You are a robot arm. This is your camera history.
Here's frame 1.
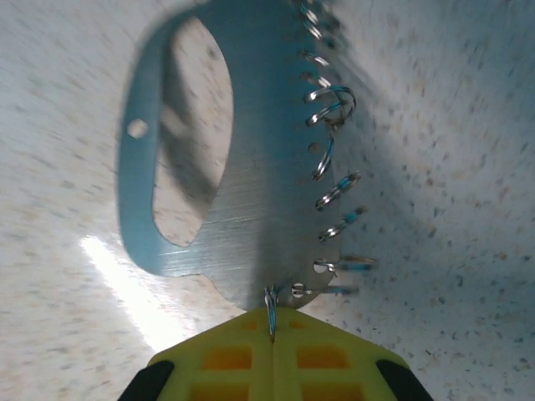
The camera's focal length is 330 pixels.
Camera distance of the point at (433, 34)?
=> 5.4 in
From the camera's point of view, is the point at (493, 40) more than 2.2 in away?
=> yes
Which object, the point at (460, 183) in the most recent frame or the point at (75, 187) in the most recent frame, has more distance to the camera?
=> the point at (75, 187) in the most recent frame
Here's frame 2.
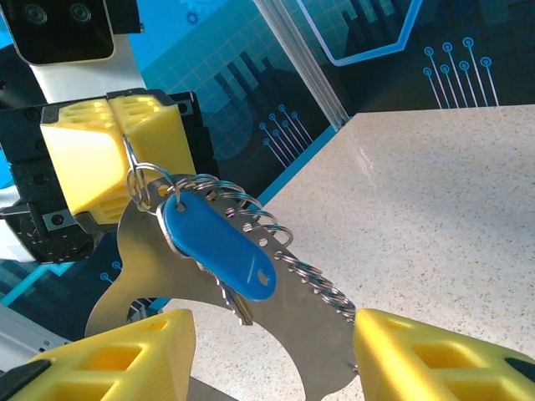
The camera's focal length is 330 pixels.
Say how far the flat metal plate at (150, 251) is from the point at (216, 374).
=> 18.0 in
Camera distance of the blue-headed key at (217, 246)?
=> 4.6 in
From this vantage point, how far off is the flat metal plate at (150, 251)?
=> 4.8 in
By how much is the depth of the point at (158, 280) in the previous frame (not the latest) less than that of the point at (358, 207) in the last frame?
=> 17.6 in
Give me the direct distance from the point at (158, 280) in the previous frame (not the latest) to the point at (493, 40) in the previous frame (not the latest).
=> 6.9 in
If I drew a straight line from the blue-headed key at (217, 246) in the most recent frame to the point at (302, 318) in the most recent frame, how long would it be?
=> 2.3 in
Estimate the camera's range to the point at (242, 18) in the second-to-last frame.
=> 5.7 in
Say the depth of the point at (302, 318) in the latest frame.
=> 5.7 in
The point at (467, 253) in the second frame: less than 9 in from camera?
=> no
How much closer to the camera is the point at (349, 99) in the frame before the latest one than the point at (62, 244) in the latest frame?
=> 5.0 in
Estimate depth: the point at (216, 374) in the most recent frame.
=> 19.9 in
